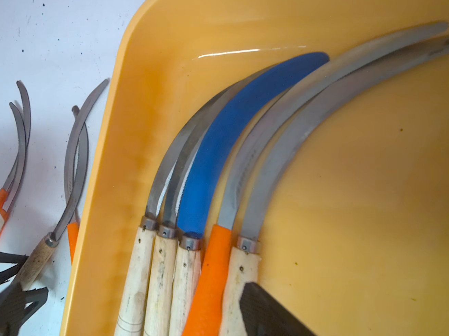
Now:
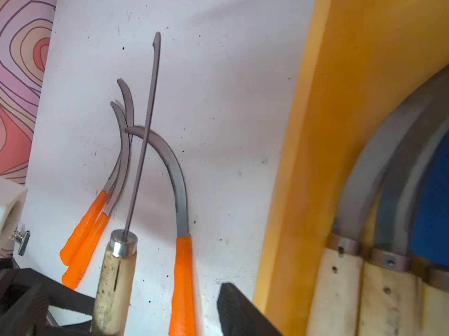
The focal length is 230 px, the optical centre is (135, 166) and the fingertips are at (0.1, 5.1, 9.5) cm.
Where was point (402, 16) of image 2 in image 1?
[189, 67]
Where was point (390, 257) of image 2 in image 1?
[165, 230]
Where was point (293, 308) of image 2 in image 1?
[115, 268]
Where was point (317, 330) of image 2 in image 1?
[127, 282]
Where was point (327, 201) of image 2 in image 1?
[143, 194]
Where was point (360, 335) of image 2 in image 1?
[149, 281]
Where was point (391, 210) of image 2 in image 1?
[171, 199]
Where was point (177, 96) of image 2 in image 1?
[64, 105]
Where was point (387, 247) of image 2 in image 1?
[167, 223]
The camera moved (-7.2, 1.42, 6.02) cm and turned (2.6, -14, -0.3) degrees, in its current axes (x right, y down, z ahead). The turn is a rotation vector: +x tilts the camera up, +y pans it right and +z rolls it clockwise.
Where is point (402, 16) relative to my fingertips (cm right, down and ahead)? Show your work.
Same point in image 1: (189, 67)
Lens distortion: small
With the camera's turn undone = (189, 67) rotated by (-2.6, 14, 0.3) degrees = (252, 71)
Disparity in x = 252 - 402 = -150 px
Pixels from centre = 252 - 135 = 117 px
Depth = (focal length * move right - pixels from centre * move ahead) / disparity = (230 * (-7.2) - 117 * 6.02) / (-150) = (-1656 - 704.34) / (-150) = -2360.34 / (-150) = 15.7 cm
Right of the camera ≈ 18.4 cm
Down from the camera ≈ -9.6 cm
Offset = (right, down, depth) - fingertips = (18.4, -9.6, 15.7) - (0.1, 5.1, 9.5) = (18.3, -14.7, 6.2) cm
Between the fingers? no
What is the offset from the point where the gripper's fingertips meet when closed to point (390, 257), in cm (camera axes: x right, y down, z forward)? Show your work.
Same point in image 1: (165, 230)
Lens distortion: small
With the camera's turn undone = (165, 230) rotated by (-2.6, 14, 0.3) degrees = (226, 246)
Disparity in x = 226 - 390 = -164 px
Pixels from centre = 226 - 135 = 91 px
Depth = (focal length * move right - pixels from centre * move ahead) / disparity = (230 * (-7.2) - 91 * 6.02) / (-164) = (-1656 - 547.82) / (-164) = -2203.82 / (-164) = 13.4 cm
Right of the camera ≈ 15.0 cm
Down from the camera ≈ 5.0 cm
Offset = (right, down, depth) - fingertips = (15.0, 5.0, 13.4) - (0.1, 5.1, 9.5) = (14.9, -0.1, 3.9) cm
Between the fingers? no
